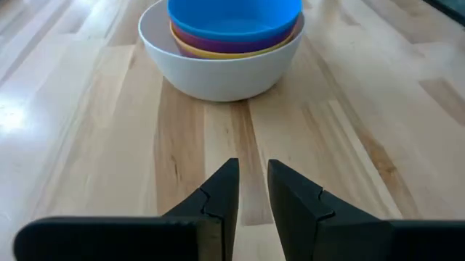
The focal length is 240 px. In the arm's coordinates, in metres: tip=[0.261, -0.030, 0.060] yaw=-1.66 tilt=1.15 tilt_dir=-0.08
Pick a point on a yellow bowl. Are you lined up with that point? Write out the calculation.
Yellow bowl: at (209, 54)
Where the gripper would land if it went straight down: (250, 235)
Offset right in the picture ≈ -0.031 m
Offset up in the picture ≈ 0.127 m
Picture right, in the arm's axes = (cos(yaw), sin(yaw)) = (cos(-1.66), sin(-1.66)) = (-0.089, -0.996)
Picture up, in the arm's axes = (-sin(yaw), cos(yaw)) = (0.996, -0.089)
Move = offset right × picture right + offset up × picture up = -0.031 × (-0.089, -0.996) + 0.127 × (0.996, -0.089) = (0.129, 0.020) m
Goal = tip + move = (0.261, -0.030) + (0.129, 0.020) = (0.390, -0.010) m
Distance to move = √(0.129² + 0.020²) = 0.131 m
Lined up (within 0.02 m)? 0.131 ≥ 0.02, so no
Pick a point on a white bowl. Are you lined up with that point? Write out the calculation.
White bowl: at (217, 72)
Where the gripper would land if it went straight down: (250, 235)
Offset right in the picture ≈ -0.025 m
Offset up in the picture ≈ 0.115 m
Picture right, in the arm's axes = (cos(yaw), sin(yaw)) = (cos(-1.66), sin(-1.66)) = (-0.089, -0.996)
Picture up, in the arm's axes = (-sin(yaw), cos(yaw)) = (0.996, -0.089)
Move = offset right × picture right + offset up × picture up = -0.025 × (-0.089, -0.996) + 0.115 × (0.996, -0.089) = (0.117, 0.015) m
Goal = tip + move = (0.261, -0.030) + (0.117, 0.015) = (0.378, -0.015) m
Distance to move = √(0.117² + 0.015²) = 0.118 m
Lined up (within 0.02 m)? 0.118 ≥ 0.02, so no
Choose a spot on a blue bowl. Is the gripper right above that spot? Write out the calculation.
Blue bowl: at (232, 17)
Where the gripper would land if it went straight down: (250, 235)
Offset right in the picture ≈ -0.013 m
Offset up in the picture ≈ 0.235 m
Picture right, in the arm's axes = (cos(yaw), sin(yaw)) = (cos(-1.66), sin(-1.66)) = (-0.089, -0.996)
Picture up, in the arm's axes = (-sin(yaw), cos(yaw)) = (0.996, -0.089)
Move = offset right × picture right + offset up × picture up = -0.013 × (-0.089, -0.996) + 0.235 × (0.996, -0.089) = (0.235, -0.008) m
Goal = tip + move = (0.261, -0.030) + (0.235, -0.008) = (0.496, -0.038) m
Distance to move = √(0.235² + (-0.008)²) = 0.235 m
Lined up (within 0.02 m)? 0.235 ≥ 0.02, so no
